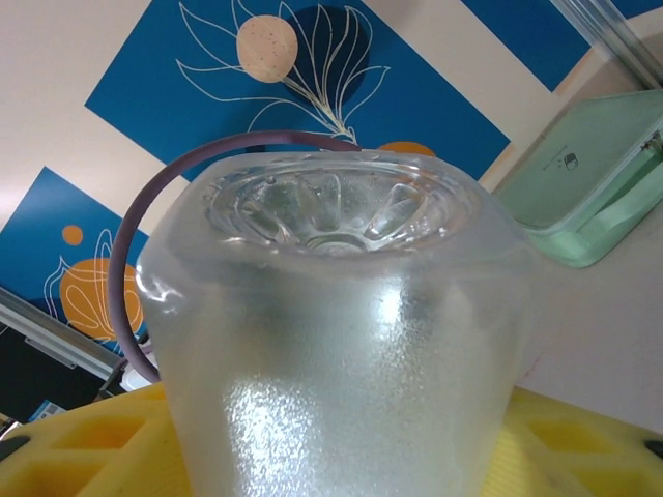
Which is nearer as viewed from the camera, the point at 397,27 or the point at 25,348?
the point at 397,27

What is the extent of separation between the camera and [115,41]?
2.093 feet

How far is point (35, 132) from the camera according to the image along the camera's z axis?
25.93 inches

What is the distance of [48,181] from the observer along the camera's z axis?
68.1 centimetres

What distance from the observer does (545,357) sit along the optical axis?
54.9 centimetres

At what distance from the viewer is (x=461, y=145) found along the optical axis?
2.405ft

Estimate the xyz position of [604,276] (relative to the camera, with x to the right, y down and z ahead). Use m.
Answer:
(0.376, 0.039, 0.551)

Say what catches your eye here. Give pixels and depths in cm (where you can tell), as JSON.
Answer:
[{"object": "lidded box", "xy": [591, 192], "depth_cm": 54.0}, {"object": "clear bottle", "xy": [332, 331]}]

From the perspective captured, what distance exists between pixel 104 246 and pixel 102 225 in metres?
0.040

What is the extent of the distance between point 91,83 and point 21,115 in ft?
0.412

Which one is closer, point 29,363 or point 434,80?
point 434,80

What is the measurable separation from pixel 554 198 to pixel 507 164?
0.175 meters

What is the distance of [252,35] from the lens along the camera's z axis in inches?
25.78

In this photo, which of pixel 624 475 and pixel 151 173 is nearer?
pixel 624 475

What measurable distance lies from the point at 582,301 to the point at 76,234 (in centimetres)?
81.5

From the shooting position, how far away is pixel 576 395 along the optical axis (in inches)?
18.91

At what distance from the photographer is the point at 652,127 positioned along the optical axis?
51.9 centimetres

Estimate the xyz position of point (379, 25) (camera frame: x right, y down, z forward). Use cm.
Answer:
(8.3, -36.8, 66.7)
